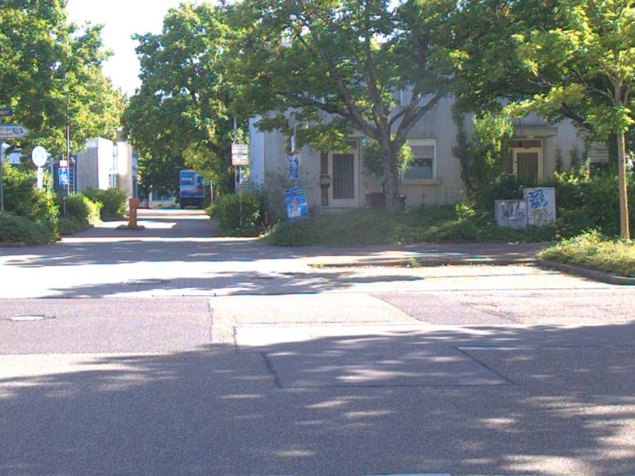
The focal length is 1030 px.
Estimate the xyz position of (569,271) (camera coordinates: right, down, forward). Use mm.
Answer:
(4711, 579, 19805)

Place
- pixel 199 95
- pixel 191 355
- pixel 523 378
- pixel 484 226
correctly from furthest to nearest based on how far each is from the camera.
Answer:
pixel 199 95, pixel 484 226, pixel 191 355, pixel 523 378

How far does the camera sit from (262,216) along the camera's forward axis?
37006mm

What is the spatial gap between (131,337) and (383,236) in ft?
53.1

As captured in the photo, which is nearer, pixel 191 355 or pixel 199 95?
pixel 191 355

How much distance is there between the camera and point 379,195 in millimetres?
33523

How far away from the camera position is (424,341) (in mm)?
10532

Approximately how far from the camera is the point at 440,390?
8.05 metres

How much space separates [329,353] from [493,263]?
1262cm

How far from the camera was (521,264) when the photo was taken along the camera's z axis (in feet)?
71.1

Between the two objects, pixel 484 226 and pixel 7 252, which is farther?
pixel 484 226

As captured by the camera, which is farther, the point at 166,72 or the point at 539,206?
the point at 166,72

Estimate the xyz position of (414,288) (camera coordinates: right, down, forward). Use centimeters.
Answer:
(159, 79, 1721)

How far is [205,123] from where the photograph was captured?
182 feet

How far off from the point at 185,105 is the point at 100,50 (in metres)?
12.4

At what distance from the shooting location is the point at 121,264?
831 inches

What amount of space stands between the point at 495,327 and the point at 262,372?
3813 millimetres

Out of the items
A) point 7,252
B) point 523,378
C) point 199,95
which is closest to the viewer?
point 523,378

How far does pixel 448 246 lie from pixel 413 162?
1709cm

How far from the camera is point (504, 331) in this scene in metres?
11.3

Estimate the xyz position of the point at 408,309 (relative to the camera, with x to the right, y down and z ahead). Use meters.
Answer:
(1.19, 0.89, 13.71)

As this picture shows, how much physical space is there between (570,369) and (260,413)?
10.0ft

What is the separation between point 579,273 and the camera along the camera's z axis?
63.9ft
